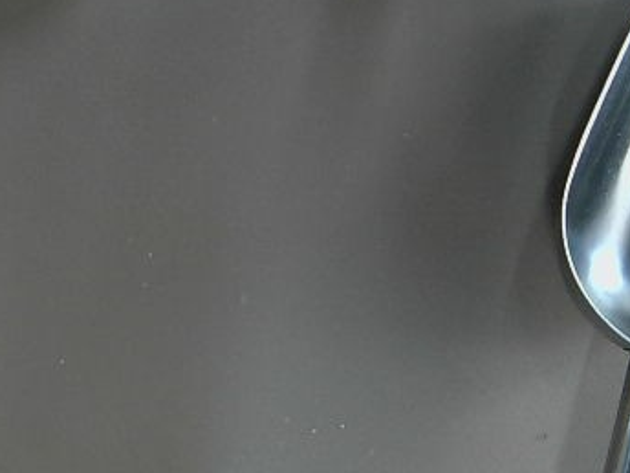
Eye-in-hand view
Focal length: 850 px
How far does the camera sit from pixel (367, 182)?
Approximately 33.5cm
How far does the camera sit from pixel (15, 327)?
Approximately 33.3cm
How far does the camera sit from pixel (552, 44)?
Approximately 33.5cm
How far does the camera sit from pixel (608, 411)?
Approximately 34.3cm
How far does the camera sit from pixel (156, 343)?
Approximately 33.5cm
